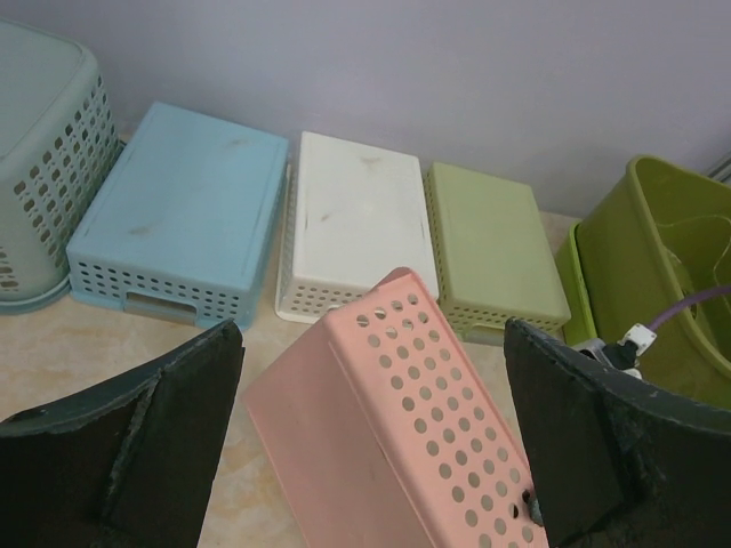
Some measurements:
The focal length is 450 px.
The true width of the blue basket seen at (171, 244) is 7.8 inches.
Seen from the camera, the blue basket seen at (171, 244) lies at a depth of 19.4 inches.
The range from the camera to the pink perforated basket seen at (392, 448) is 10.1 inches.
